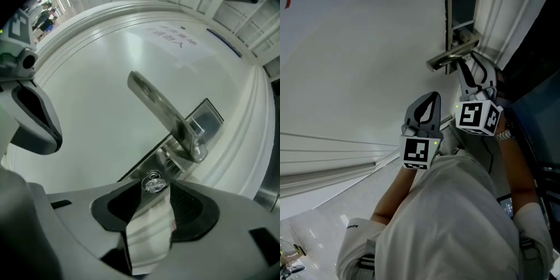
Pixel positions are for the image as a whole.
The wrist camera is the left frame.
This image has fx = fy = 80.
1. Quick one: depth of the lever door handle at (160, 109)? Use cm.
approximately 8.1 cm
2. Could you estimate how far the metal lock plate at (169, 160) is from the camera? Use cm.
approximately 12.9 cm
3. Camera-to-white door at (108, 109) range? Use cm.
approximately 15.4 cm
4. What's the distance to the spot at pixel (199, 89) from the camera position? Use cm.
approximately 14.2 cm
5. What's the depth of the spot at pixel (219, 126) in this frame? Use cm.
approximately 13.0 cm
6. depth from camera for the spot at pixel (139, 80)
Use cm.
approximately 7.9 cm
